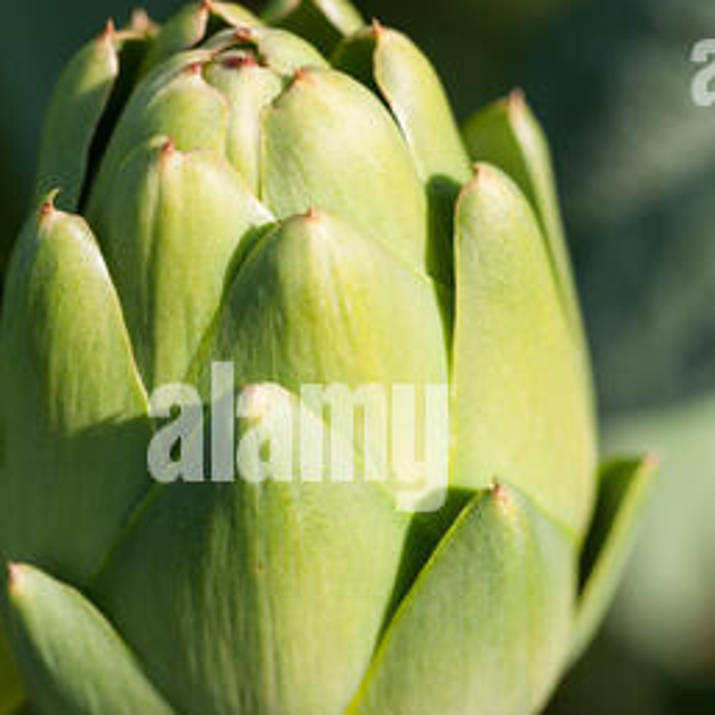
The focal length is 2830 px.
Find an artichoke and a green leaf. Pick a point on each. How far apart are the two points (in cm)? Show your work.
Artichoke: at (293, 293), depth ≈ 34.1 cm
Green leaf: at (62, 404), depth ≈ 35.4 cm
Offset across the image ≈ 3.2 cm
Depth offset = 35.4 - 34.1 = 1.3 cm
Straight-line distance = sqrt(offset across the image^2 + depth offset^2) = sqrt(3.2^2 + 1.3^2) = 3.5 cm
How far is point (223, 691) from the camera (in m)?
0.357
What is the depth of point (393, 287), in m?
0.348
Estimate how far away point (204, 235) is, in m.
0.344
